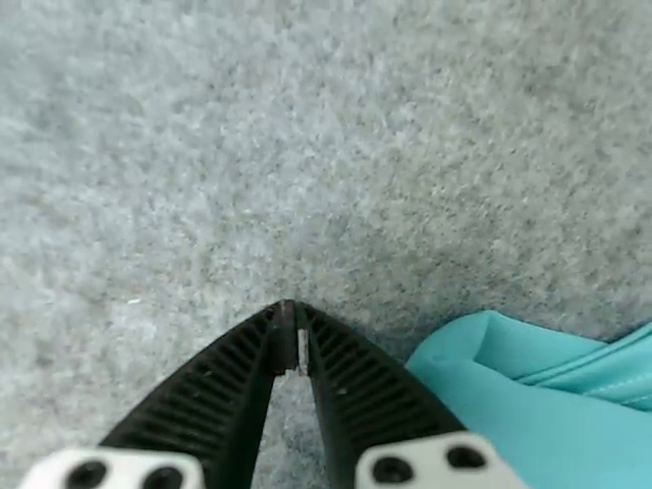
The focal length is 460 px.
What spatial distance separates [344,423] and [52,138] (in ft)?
0.28

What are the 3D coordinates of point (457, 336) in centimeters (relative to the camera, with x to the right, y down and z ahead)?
(3.7, 2.5, 12.1)

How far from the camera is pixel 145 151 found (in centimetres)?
10.6

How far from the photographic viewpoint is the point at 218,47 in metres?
0.10

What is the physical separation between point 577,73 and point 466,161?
0.103 ft

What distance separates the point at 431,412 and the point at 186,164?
74 millimetres

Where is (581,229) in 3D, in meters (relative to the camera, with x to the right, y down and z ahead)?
(0.068, -0.003, 0.118)

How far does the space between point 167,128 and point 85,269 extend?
40 mm

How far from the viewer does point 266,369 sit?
10.4cm

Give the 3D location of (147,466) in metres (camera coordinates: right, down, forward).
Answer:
(-0.025, 0.034, 0.070)

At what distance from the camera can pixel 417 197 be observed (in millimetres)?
113

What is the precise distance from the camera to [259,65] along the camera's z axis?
0.10 metres

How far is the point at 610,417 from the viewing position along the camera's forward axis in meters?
0.12

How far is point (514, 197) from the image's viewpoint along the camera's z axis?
4.53 inches

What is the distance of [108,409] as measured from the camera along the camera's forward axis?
0.405 feet

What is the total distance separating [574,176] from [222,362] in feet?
0.31

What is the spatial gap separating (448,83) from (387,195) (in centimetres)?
2.9

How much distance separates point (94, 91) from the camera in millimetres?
101
